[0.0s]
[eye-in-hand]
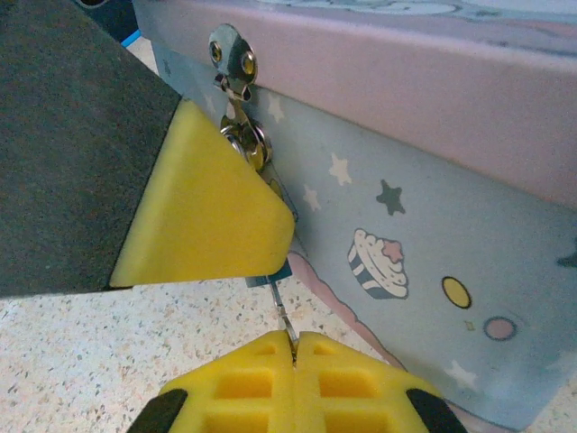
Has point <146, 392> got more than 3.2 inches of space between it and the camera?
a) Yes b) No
a
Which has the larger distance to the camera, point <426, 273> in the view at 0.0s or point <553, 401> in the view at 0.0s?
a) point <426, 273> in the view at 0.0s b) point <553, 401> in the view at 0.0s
b
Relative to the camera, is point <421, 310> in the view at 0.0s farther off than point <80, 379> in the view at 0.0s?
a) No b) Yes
a
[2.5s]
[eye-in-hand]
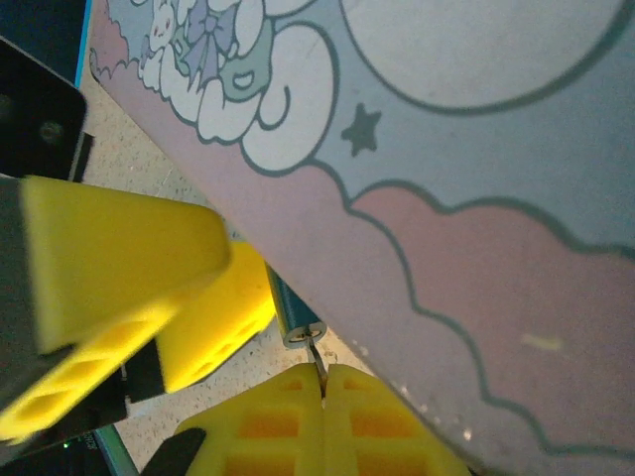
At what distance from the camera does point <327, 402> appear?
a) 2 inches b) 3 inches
b
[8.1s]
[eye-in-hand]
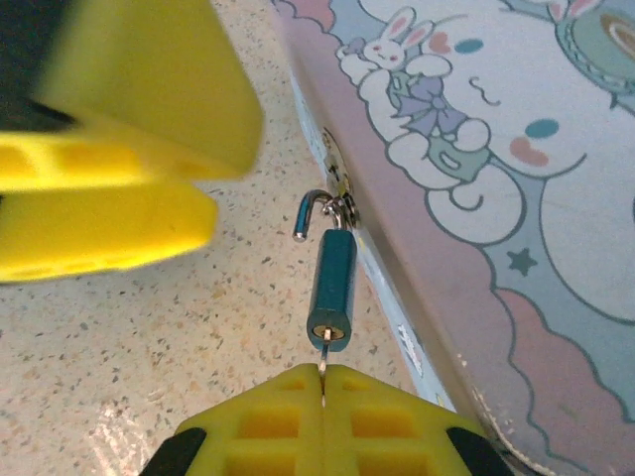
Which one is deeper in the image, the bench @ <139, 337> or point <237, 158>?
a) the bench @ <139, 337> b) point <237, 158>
a
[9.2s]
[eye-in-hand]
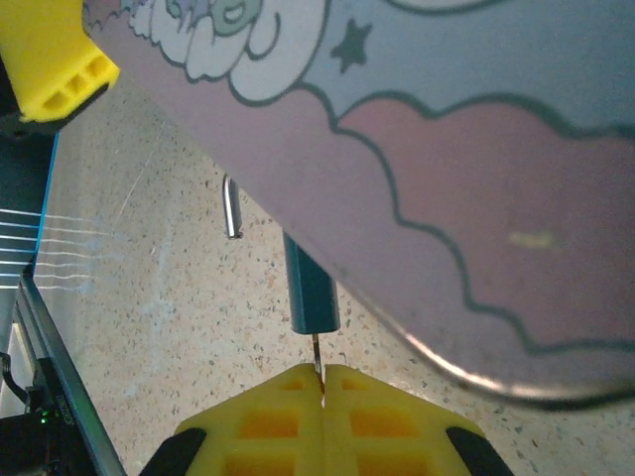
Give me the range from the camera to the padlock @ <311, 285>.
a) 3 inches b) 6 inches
a
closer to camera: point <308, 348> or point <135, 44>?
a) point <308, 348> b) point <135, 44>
b
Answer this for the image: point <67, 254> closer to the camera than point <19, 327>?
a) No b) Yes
b
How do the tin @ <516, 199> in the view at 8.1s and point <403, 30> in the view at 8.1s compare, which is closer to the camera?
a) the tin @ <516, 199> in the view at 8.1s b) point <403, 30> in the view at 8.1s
a
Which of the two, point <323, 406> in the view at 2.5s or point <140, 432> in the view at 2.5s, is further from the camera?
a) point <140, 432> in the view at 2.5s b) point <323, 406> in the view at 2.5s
a
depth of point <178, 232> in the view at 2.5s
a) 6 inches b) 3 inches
b
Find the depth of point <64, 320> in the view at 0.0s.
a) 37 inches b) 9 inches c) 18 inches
b
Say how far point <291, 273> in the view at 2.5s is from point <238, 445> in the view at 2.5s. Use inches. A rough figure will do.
1 inch
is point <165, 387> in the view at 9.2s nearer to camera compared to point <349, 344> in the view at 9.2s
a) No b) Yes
a
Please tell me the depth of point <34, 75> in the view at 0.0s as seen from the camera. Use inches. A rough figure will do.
2 inches
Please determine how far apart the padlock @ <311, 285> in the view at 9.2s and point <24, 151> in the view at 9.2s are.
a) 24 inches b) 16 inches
a
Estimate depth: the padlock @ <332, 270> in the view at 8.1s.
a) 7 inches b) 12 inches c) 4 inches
c
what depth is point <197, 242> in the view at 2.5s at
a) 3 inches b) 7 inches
a
